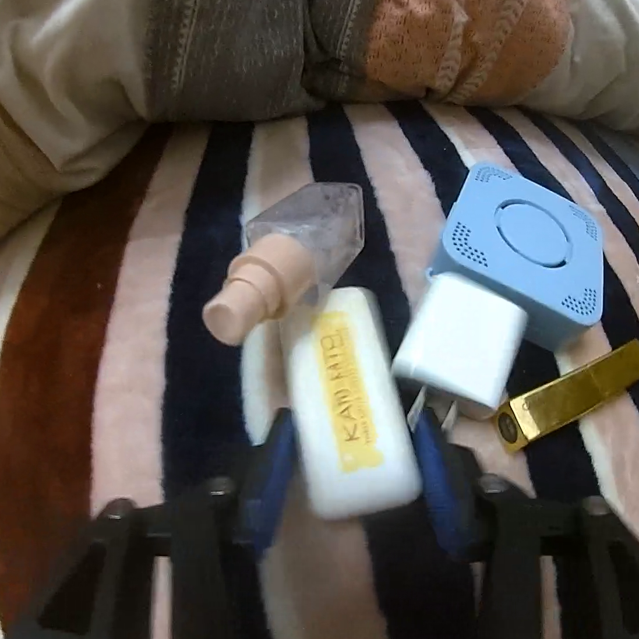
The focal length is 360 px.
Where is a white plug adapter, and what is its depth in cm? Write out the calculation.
Pixel: (459, 338)
Endpoints: (413, 319), (511, 368)
Size in pixels = sqrt((511 - 413)^2 + (368 - 319)^2) = 110 px
Real size ≈ 4.0 cm
Distance from the camera = focal length * real size / size in pixels = 360 * 4.0 / 110 = 13.1 cm
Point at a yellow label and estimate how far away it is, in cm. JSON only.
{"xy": [351, 402], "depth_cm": 11.6}
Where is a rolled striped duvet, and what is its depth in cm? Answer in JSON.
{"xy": [299, 28], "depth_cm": 16.0}
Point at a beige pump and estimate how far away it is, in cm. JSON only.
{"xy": [288, 256], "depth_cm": 11.0}
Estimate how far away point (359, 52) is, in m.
0.189
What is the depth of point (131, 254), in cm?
15.6
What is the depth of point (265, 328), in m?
0.142
